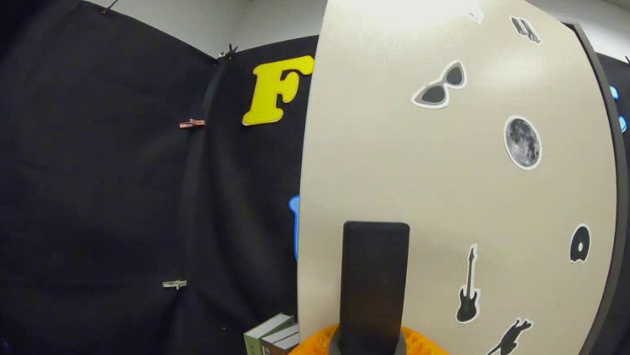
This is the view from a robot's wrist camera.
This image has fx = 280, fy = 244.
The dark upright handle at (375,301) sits 4.4 inches from the camera.
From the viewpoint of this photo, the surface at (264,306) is 30.2 inches away.
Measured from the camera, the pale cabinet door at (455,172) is 5.9 inches away.
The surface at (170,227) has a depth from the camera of 35.3 inches.
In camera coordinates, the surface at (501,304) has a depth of 5.2 inches.
